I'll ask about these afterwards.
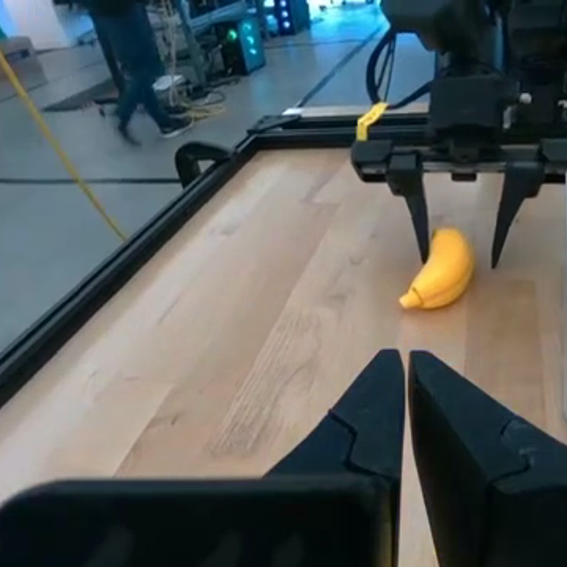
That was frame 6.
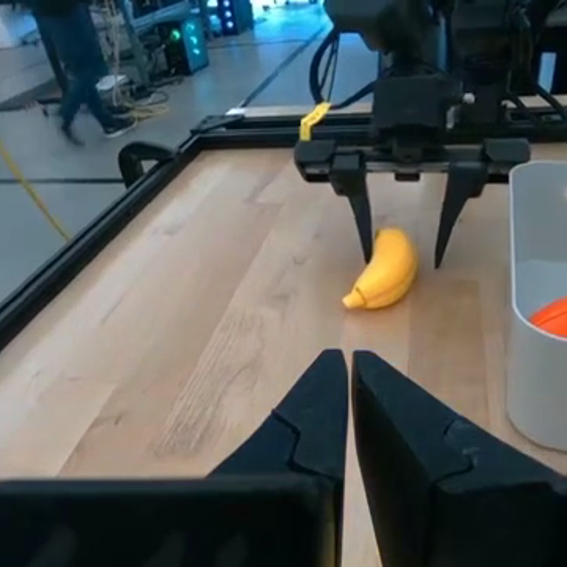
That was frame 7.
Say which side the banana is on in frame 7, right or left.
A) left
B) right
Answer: B) right
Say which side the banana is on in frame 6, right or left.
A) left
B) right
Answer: B) right
